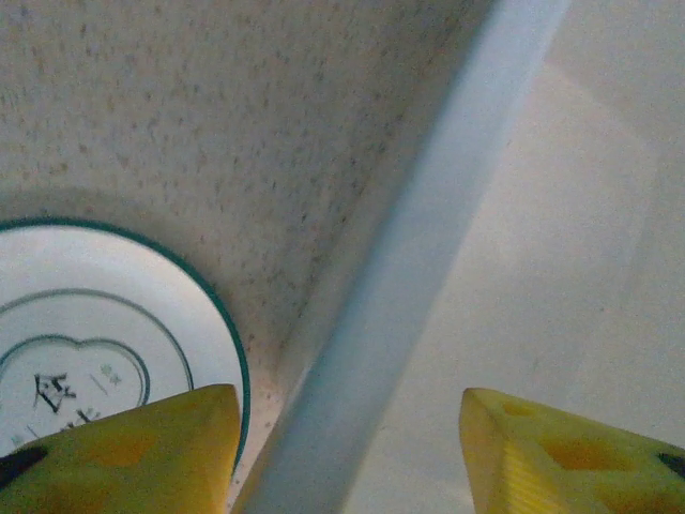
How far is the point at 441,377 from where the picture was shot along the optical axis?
0.823 feet

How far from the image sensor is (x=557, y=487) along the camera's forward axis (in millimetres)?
55

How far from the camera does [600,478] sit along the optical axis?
0.057 meters

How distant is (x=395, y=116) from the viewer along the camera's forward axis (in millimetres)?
262

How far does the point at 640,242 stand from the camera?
301 millimetres

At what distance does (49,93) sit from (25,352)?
0.134 meters

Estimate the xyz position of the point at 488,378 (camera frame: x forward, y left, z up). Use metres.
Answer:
(0.257, -0.091, -0.076)

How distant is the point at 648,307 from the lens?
0.978 feet

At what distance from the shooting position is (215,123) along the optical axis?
0.235 meters

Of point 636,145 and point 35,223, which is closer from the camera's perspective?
point 35,223

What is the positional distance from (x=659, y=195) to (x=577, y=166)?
0.081m

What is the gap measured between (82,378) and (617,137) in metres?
0.377

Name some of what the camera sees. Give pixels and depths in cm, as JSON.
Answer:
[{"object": "grey motif", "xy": [76, 352], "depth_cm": 21.0}]

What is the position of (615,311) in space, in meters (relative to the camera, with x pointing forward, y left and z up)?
(0.291, -0.193, -0.038)

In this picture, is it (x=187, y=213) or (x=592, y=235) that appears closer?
(x=187, y=213)

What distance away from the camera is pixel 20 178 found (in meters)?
0.210

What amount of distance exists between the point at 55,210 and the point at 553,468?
24.2cm
